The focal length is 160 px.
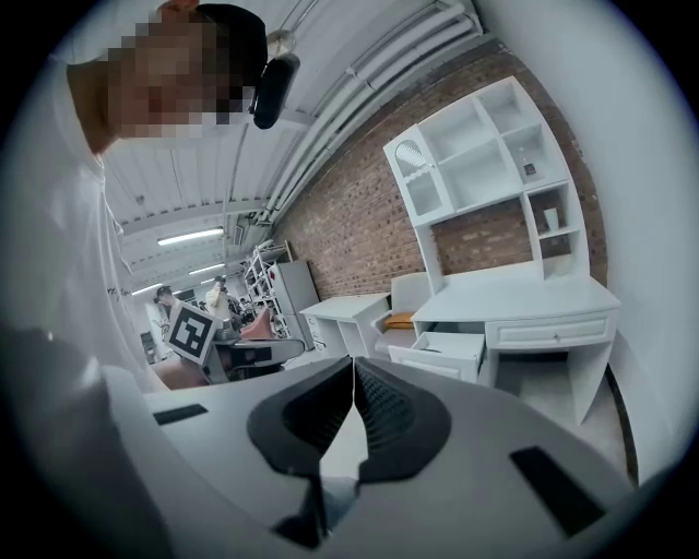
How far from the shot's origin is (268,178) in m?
2.337

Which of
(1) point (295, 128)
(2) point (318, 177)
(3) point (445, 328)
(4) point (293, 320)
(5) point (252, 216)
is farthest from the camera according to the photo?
(5) point (252, 216)

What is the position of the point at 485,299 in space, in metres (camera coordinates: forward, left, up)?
(0.745, -0.714, -0.111)

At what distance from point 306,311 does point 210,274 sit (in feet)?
16.080

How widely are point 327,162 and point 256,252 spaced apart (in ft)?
6.854

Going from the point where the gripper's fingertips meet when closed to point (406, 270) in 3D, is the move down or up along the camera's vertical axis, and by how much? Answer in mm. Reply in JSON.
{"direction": "up", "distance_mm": 136}

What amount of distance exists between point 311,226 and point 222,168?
5.095 ft

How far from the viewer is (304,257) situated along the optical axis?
9.601 feet

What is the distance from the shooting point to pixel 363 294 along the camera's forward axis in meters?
2.098

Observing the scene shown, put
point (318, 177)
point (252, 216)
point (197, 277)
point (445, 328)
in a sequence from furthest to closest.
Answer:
point (197, 277) > point (252, 216) > point (318, 177) > point (445, 328)

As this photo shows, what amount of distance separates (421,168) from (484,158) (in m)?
0.451

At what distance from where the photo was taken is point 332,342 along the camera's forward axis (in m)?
2.102

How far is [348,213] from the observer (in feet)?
6.164

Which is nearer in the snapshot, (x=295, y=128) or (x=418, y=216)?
(x=418, y=216)

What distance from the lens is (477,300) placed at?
30.37 inches

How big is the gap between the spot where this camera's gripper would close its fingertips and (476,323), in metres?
1.032

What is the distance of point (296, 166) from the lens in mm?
1838

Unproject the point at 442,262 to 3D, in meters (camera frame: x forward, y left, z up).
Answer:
(1.284, -0.762, 0.136)

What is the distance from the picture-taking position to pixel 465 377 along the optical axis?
484 millimetres

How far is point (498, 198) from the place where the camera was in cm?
67.0

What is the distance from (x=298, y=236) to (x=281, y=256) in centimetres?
83.2

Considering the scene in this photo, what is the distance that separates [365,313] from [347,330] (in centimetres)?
26.2

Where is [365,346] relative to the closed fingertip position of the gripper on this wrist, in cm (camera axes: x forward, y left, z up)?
(130.1, -12.9, -54.7)

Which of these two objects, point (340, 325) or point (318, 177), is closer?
point (340, 325)

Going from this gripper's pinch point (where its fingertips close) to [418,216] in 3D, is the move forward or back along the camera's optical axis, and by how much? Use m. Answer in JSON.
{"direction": "forward", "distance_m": 0.916}

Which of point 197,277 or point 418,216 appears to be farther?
point 197,277

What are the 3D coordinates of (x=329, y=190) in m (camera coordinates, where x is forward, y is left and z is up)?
(2.003, 0.288, 1.149)
